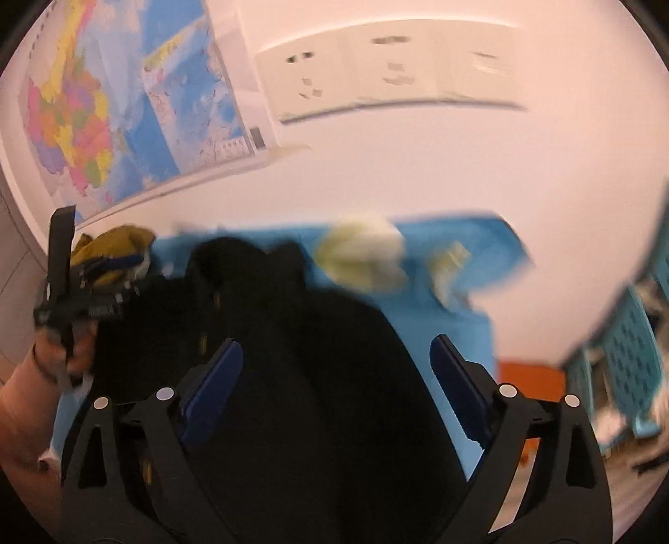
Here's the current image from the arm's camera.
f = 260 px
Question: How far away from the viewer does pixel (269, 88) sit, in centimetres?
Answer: 22.8

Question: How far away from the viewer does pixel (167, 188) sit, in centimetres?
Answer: 36.3

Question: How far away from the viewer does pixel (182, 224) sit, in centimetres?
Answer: 40.6

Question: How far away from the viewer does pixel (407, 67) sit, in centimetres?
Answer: 18.4

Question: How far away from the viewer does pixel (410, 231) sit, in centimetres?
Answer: 30.3

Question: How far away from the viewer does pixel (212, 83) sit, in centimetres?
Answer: 22.7

